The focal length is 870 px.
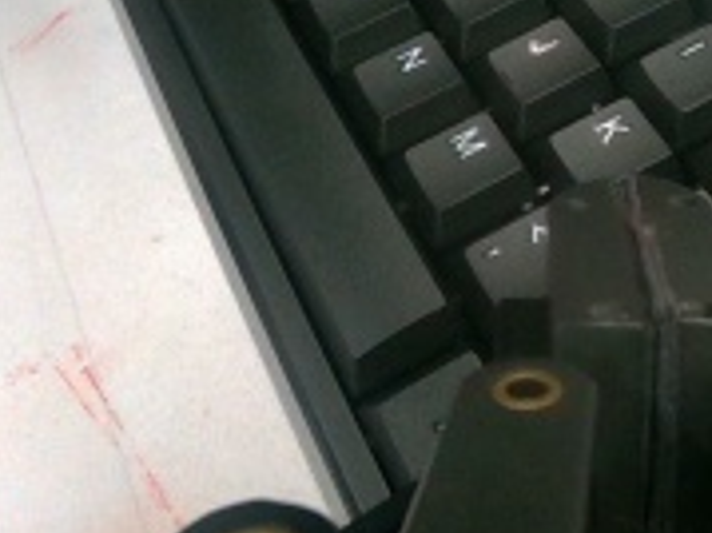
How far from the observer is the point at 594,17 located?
0.428ft

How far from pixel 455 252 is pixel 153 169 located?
0.065m

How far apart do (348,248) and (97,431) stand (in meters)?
0.048

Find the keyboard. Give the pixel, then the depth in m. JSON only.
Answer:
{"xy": [658, 25], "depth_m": 0.127}

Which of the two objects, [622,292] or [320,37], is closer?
[622,292]

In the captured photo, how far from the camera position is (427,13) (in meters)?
0.144

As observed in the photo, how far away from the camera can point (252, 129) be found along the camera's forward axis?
0.454 feet

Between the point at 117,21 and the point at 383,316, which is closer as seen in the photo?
the point at 383,316

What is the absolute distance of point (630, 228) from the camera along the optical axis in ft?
0.279

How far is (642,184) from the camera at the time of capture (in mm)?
91

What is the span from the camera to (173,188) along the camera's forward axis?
159 mm

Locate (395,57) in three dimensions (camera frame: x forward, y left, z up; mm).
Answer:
(136, -6, 33)

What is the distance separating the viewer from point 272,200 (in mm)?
132

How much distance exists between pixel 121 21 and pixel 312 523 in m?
0.142

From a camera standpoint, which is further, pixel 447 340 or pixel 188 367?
pixel 188 367

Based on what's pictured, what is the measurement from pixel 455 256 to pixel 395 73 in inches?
1.29

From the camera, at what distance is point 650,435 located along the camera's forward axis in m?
0.073

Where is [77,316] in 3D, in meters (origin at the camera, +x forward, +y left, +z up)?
(0.151, 0.043, -0.007)
